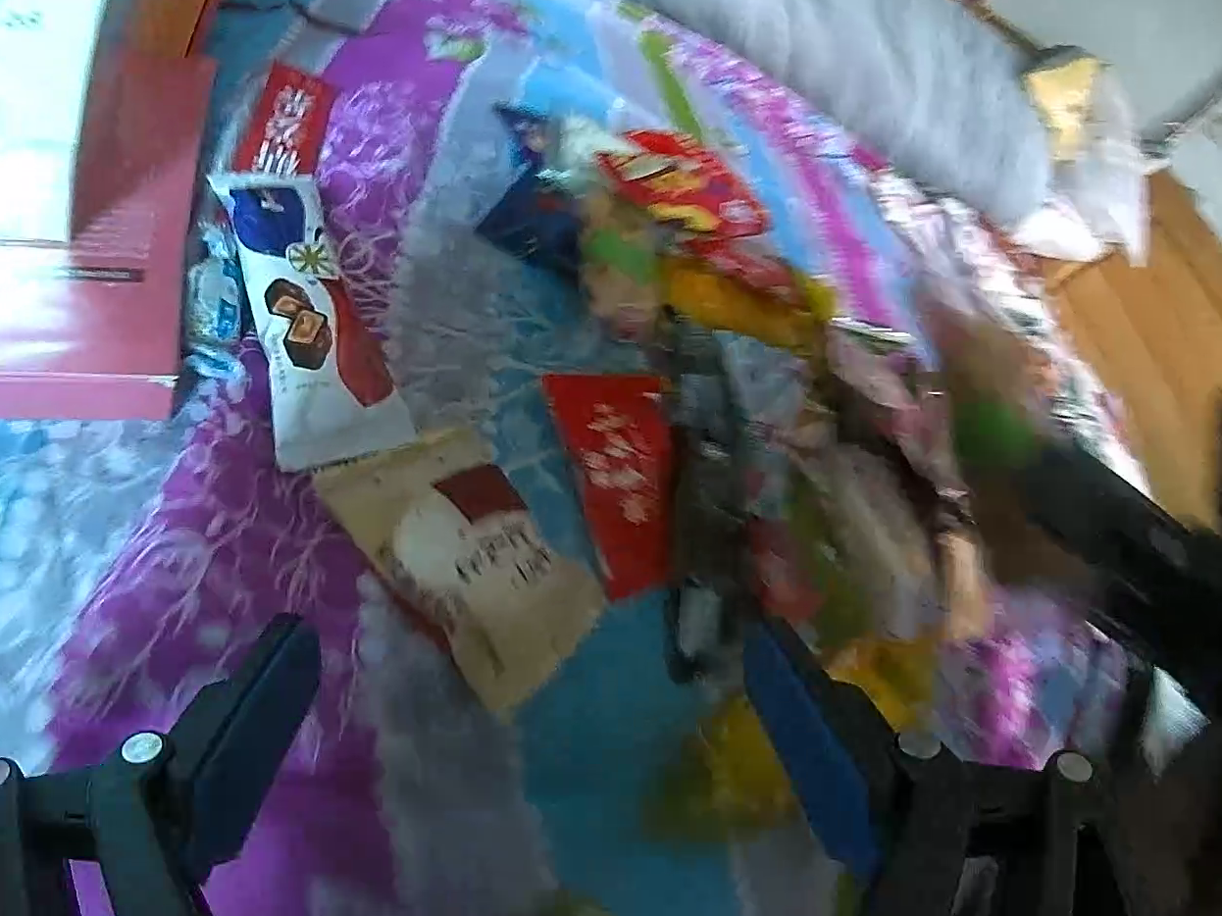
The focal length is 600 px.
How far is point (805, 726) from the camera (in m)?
0.078
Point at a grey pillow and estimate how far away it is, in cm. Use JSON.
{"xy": [815, 43], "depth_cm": 63.3}
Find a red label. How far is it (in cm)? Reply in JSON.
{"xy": [483, 492], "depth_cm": 17.6}
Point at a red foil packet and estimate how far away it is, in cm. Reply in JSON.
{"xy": [619, 475], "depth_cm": 20.3}
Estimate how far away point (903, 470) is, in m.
0.279
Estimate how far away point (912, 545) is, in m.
0.265
